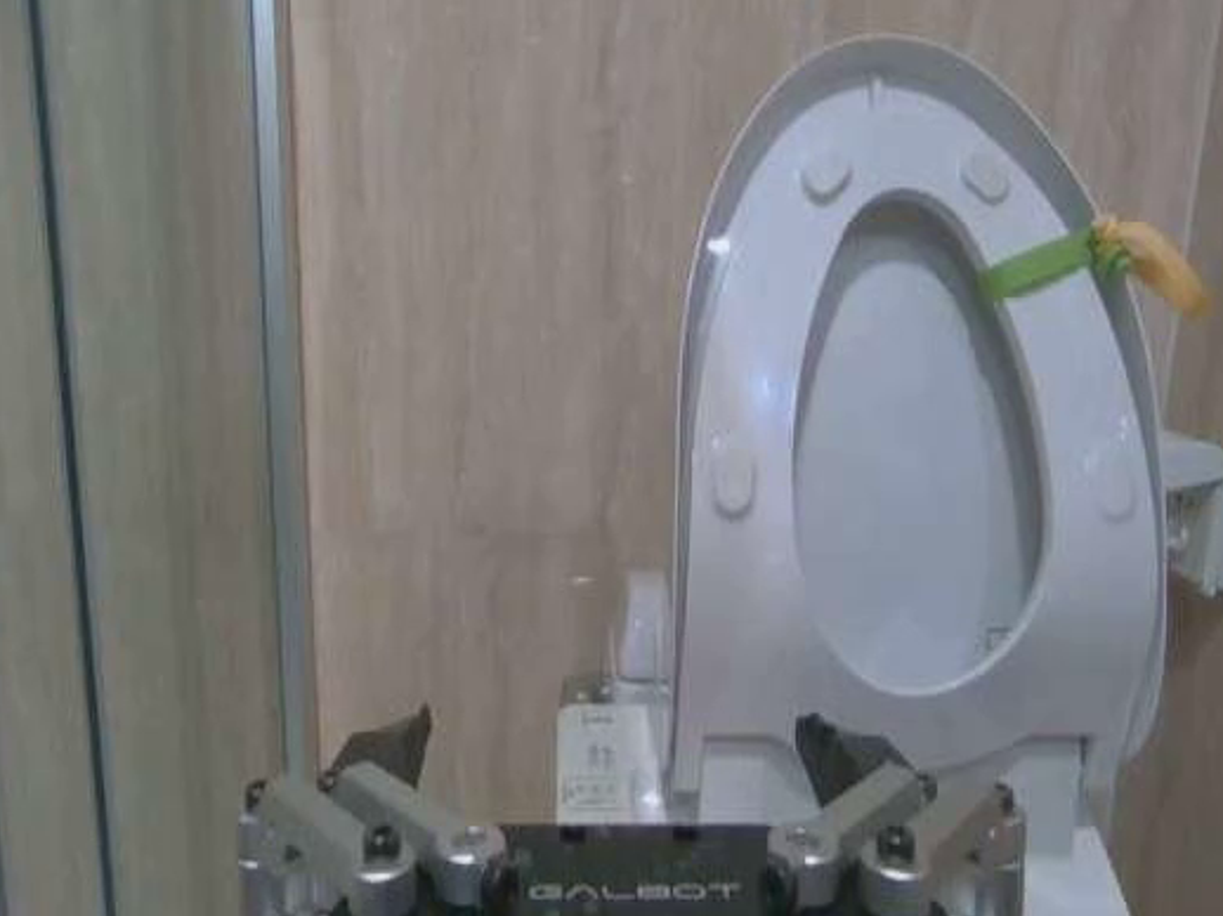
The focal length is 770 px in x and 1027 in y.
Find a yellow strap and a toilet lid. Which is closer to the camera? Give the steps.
Yellow strap: pixel (1158, 263), depth ≈ 58.3 cm
Toilet lid: pixel (921, 563), depth ≈ 66.0 cm
Compare the depths: 58.3 < 66.0
Closer to the camera: yellow strap
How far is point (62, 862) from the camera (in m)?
0.543
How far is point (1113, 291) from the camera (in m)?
0.604
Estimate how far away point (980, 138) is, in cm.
62.4
